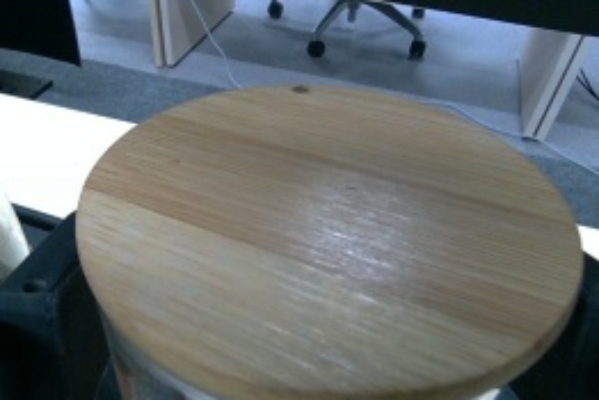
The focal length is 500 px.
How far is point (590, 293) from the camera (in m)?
0.068
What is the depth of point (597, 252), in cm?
28.8
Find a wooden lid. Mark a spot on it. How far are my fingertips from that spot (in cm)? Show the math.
Where the fingertips would meet: at (285, 235), depth ≈ 11.2 cm
Wooden lid: at (330, 243), depth ≈ 6.3 cm
Forward = object depth − fingertip depth = 6.3 − 11.2 = -4.9 cm
Right of the fingertips ≈ 0.2 cm
Down from the fingertips ≈ -0.3 cm
Straight-line distance = √(forward² + right² + down²) = √((-4.9)² + 0.2² + (-0.3)²) = 4.9 cm
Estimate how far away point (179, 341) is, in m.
0.052
